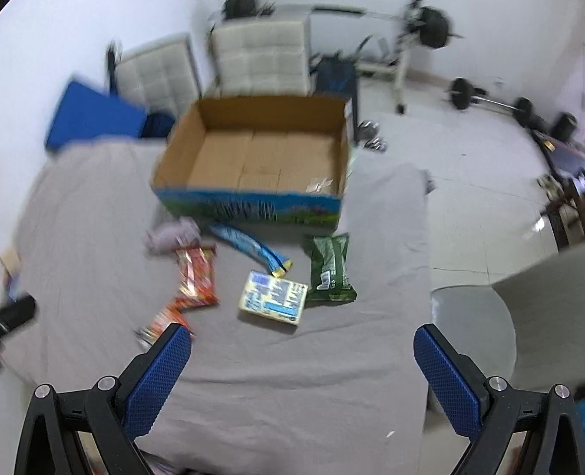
What's the camera's distance to point 259,77? I need it in meters. Answer: 0.98 meters
Give me the depth of point 200,39. I need it in meters. Answer: 1.41 meters
Quick sanity check: point 252,161 more than 0.3 meters out from the camera? True or false? Answer: true
How far does the camera sit from point 317,42? I need it in meters. Answer: 1.66 meters
Which is more close to camera, point 414,86 or point 265,146? Answer: point 265,146
How far back from the lens is point 345,72? I need it in meters. Answer: 1.53 meters
